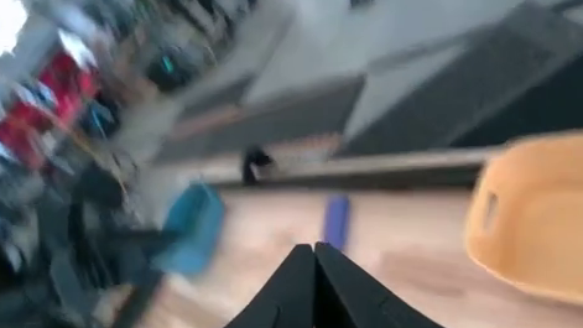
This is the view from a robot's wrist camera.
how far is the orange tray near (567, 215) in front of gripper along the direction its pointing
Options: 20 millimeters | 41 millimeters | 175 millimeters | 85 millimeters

175 millimeters

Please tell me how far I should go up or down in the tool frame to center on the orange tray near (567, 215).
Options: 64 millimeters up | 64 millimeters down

64 millimeters down

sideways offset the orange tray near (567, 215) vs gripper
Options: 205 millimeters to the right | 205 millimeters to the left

205 millimeters to the right

